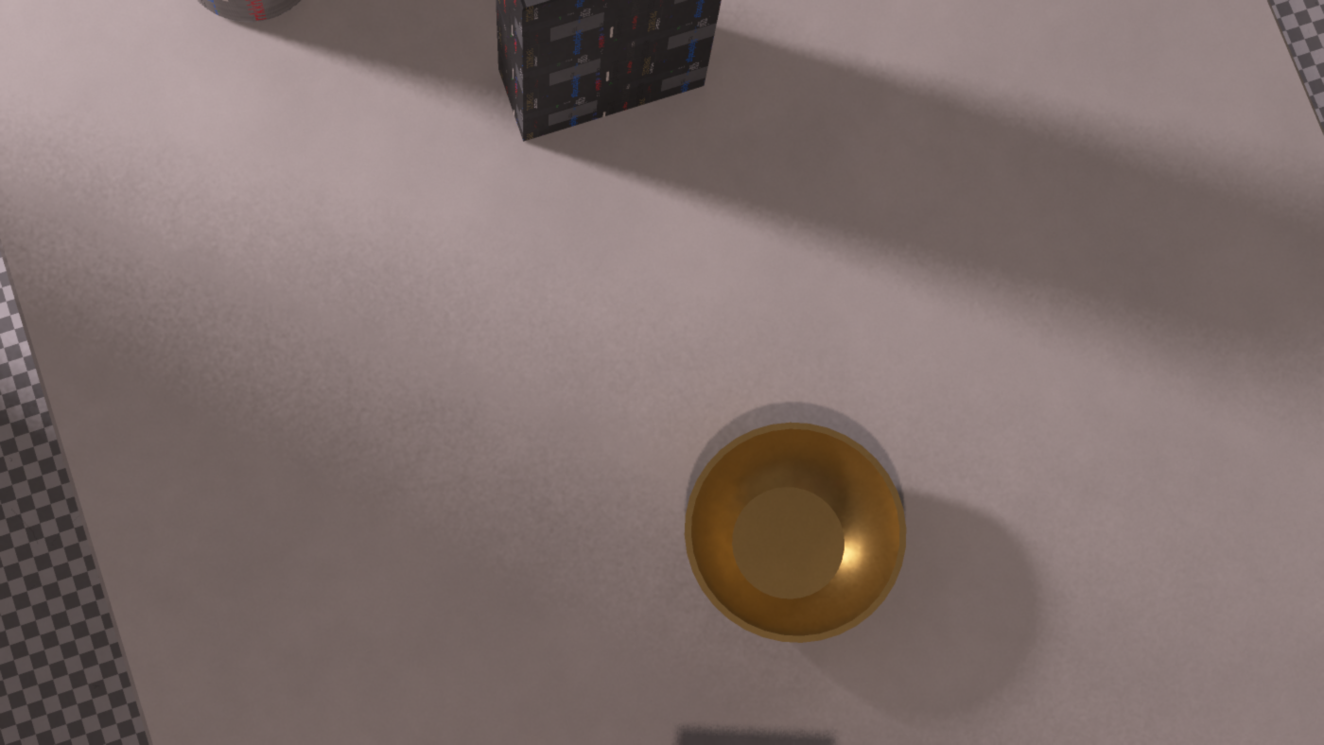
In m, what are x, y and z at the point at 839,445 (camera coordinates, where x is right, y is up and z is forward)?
(0.080, -0.033, 1.114)

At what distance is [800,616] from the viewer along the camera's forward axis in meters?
1.114

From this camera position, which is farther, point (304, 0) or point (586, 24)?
point (304, 0)

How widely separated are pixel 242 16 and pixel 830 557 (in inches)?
14.72

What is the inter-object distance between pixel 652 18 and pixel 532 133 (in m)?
0.119

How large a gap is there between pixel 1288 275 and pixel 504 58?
1.260 ft

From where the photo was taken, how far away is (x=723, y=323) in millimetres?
1156

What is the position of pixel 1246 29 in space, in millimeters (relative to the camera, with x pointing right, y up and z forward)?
(284, 166, 1202)

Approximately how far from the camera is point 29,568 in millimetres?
1725

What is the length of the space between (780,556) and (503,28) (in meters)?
0.268

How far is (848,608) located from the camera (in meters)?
1.108

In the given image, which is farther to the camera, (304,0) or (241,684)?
(304,0)

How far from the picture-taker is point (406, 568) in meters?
1.122

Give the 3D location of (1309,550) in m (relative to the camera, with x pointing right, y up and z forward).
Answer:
(0.299, -0.082, 1.146)

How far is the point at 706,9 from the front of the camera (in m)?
1.079

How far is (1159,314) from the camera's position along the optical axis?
1168 mm

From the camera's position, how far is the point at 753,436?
1.108m

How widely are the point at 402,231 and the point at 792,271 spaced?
18.4 centimetres

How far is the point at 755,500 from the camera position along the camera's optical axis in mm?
1133

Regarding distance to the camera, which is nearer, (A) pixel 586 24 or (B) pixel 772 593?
(A) pixel 586 24

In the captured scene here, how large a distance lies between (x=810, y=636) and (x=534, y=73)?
0.902ft
